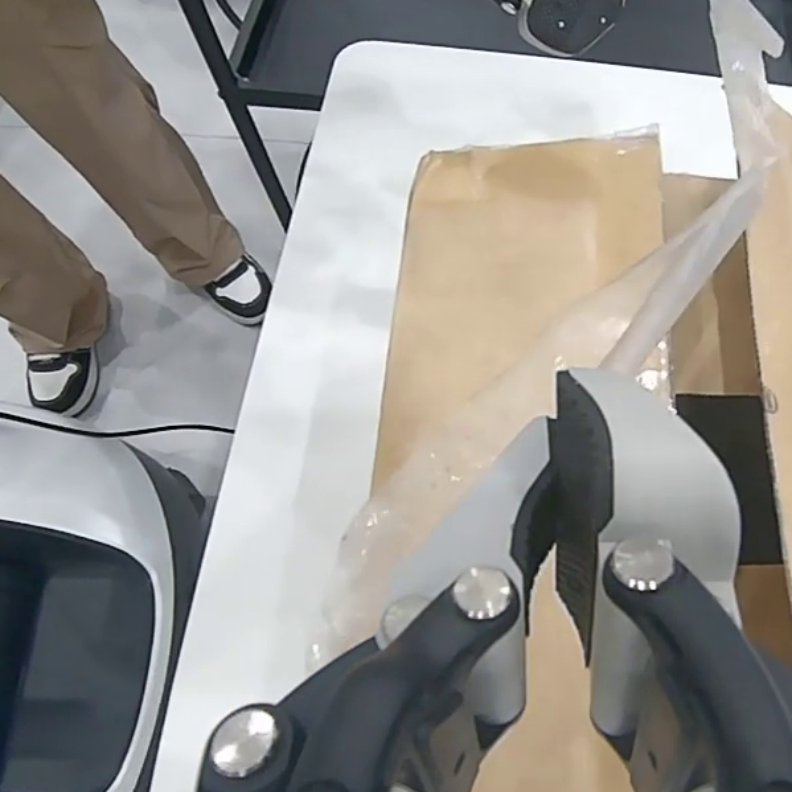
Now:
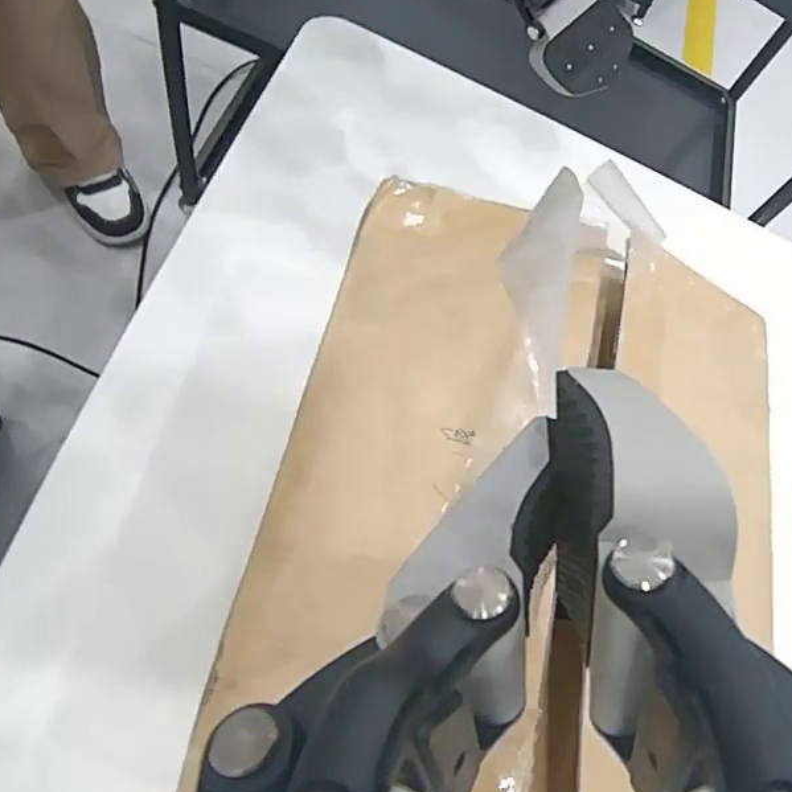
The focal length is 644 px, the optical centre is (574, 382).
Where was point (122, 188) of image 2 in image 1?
[249, 272]
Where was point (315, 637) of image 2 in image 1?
hidden
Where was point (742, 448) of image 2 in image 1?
out of view
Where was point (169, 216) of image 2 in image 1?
hidden
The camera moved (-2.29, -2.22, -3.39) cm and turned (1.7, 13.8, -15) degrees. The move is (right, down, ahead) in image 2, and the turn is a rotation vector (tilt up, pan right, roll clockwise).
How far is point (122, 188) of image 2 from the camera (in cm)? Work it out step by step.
Match in image 1: (249, 272)
Lens distortion: too large to triangulate
Depth by eye ≈ 95.6 cm
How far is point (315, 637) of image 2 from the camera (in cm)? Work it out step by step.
Match in image 1: hidden, so can't triangulate
Depth by eye ≈ 23.1 cm
